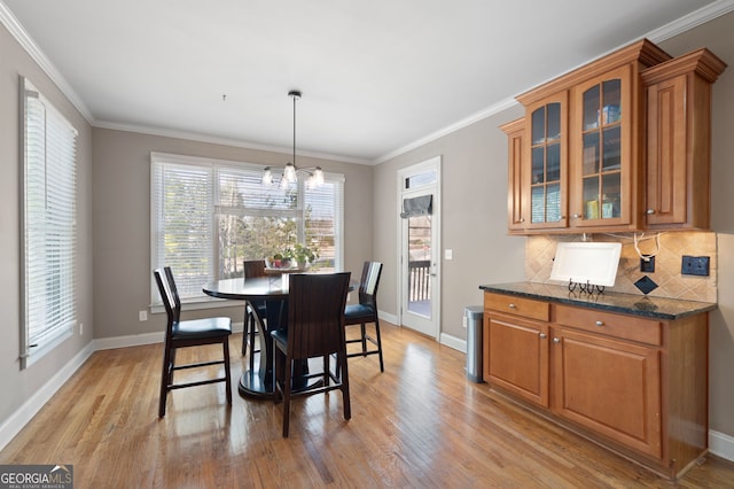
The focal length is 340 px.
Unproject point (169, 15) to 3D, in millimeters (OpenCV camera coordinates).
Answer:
(-1259, -1456, 2195)

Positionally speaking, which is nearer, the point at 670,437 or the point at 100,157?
the point at 670,437

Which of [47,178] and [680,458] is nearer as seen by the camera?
[680,458]

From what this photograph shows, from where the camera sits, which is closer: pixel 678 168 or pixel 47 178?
pixel 678 168

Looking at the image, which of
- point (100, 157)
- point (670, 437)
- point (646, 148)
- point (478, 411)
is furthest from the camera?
point (100, 157)

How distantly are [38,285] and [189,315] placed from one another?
1.98m

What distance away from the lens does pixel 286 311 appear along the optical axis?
9.45 ft

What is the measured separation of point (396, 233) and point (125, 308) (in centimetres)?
366

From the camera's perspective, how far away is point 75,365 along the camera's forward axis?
339 cm

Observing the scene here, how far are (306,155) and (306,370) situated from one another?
3353 millimetres

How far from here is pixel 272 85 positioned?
124 inches

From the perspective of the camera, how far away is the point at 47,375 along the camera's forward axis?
9.19 ft

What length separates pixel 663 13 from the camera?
7.07 ft

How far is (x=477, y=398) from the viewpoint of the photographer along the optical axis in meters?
2.81

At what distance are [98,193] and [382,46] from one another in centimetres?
372

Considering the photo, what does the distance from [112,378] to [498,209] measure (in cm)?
409

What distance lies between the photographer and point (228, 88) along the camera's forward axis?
322cm

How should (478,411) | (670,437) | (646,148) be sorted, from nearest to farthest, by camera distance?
(670,437), (646,148), (478,411)

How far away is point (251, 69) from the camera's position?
287cm

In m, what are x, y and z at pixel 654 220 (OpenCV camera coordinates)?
(1.79, -0.15, 2.15)

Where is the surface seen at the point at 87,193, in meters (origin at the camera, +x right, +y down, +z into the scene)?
(-3.13, -0.57, 3.87)

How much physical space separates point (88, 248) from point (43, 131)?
5.29ft

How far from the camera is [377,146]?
507 cm
